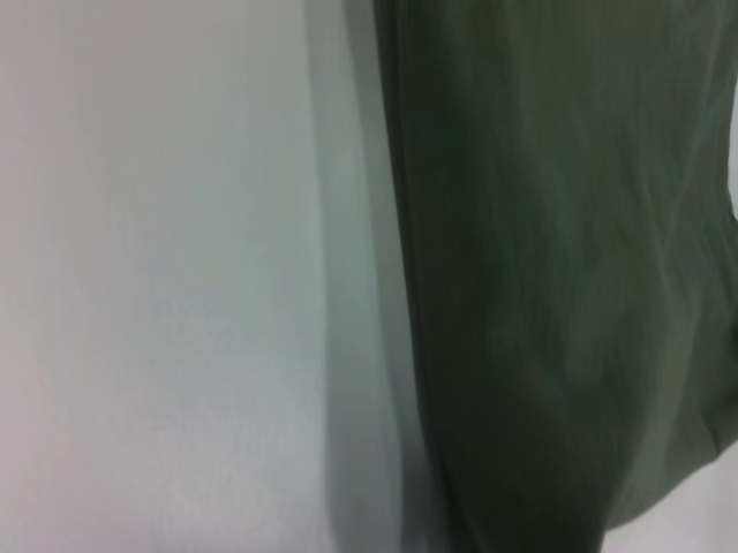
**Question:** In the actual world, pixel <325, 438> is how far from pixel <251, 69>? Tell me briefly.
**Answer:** Taking depth into account, pixel <325, 438> and pixel <251, 69> are 8.1cm apart.

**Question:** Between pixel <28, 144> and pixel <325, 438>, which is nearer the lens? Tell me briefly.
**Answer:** Of pixel <325, 438> and pixel <28, 144>, the one in front from the camera's view is pixel <28, 144>.

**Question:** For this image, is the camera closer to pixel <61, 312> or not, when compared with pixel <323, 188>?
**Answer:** yes

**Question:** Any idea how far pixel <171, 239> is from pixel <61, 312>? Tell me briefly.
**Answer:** Straight-line distance, pixel <171, 239> to pixel <61, 312>: 2.4cm.

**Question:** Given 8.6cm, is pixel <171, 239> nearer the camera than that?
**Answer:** no

